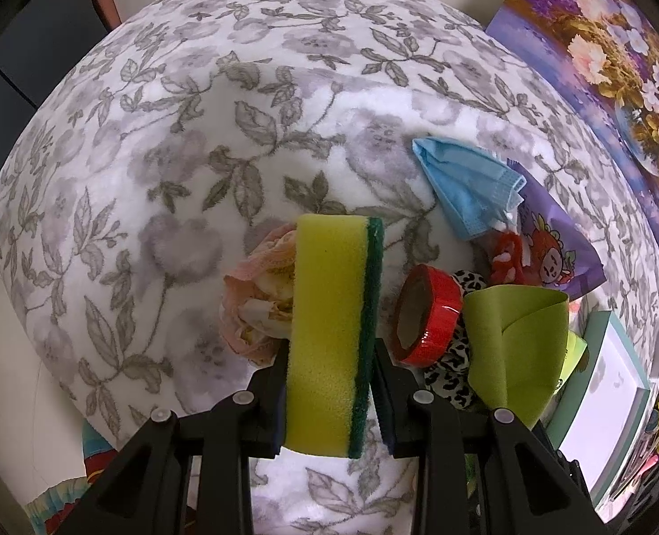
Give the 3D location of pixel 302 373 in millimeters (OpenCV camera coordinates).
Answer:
(-9, 35, 86)

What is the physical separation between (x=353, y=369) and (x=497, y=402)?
99mm

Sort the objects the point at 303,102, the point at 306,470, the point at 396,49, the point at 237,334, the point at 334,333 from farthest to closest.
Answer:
the point at 396,49 → the point at 303,102 → the point at 306,470 → the point at 237,334 → the point at 334,333

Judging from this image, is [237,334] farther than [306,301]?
Yes

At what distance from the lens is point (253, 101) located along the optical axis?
0.613ft

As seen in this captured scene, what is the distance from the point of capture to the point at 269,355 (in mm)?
120

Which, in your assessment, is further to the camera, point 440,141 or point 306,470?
point 440,141

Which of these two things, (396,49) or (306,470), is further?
(396,49)

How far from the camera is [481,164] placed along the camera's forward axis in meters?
0.140

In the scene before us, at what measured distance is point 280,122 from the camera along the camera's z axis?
0.608ft

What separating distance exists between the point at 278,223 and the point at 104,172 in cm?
17.1

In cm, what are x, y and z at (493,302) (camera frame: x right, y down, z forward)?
(9.0, 1.9, 13.0)

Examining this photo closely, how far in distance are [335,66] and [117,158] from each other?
0.209 meters

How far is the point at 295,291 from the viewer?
91 millimetres

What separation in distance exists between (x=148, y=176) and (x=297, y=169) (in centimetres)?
11.8

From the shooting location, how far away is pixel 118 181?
0.547ft

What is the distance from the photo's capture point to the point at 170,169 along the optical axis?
0.172 meters

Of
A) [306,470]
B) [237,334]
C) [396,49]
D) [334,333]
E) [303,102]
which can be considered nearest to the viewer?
[334,333]

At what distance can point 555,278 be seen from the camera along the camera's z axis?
0.428 feet

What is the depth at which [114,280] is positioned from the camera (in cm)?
15.6

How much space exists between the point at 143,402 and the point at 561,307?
10.86 inches

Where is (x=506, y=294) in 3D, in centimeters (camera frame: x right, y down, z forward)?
(10.1, 1.5, 13.2)

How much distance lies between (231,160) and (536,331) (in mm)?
227
